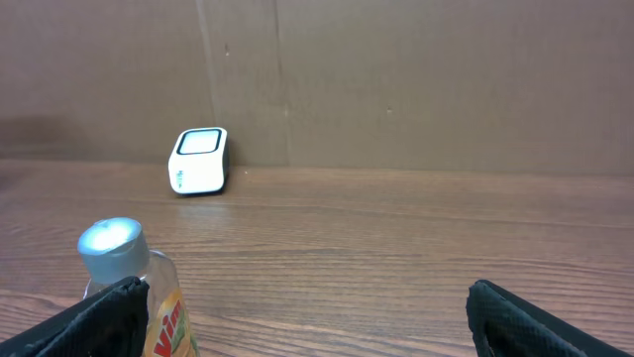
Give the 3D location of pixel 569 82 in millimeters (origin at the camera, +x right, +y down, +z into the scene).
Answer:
(410, -152, 512)

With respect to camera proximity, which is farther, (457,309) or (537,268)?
(537,268)

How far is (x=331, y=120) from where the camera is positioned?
0.61 metres

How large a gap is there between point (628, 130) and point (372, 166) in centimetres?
42.1

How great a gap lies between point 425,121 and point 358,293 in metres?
0.36

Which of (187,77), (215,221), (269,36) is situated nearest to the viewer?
(215,221)

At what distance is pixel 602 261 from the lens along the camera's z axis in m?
0.37

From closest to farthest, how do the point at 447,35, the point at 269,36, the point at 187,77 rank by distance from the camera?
1. the point at 447,35
2. the point at 269,36
3. the point at 187,77

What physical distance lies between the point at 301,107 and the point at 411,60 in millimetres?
209

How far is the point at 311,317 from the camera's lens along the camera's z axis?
315 millimetres

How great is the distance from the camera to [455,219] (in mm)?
457

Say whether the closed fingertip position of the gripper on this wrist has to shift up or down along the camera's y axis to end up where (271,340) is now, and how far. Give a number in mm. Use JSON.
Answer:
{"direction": "down", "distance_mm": 115}

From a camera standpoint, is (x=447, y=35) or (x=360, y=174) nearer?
(x=447, y=35)

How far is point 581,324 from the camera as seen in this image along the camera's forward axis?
0.29 m

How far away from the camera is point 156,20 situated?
1.918 feet

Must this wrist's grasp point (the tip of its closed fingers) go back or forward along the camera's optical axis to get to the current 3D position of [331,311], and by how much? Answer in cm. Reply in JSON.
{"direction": "forward", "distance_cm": 22.5}

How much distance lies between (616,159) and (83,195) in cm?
94.1

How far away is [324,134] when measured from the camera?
2.035ft

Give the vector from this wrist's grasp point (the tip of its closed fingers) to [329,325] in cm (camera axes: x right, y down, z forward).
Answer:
(1.5, 10.7, 21.1)

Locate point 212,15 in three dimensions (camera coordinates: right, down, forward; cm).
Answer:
(-18.0, -28.6, 56.4)

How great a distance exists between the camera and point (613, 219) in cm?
44.1

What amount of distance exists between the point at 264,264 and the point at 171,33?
468mm

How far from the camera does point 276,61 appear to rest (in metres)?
0.58

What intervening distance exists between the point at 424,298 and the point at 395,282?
3.5 centimetres

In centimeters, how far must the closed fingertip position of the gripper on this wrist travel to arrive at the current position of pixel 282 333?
23.5

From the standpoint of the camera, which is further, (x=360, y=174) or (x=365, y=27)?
(x=360, y=174)

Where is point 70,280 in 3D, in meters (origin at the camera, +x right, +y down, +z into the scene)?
(-0.289, 0.122, 0.377)
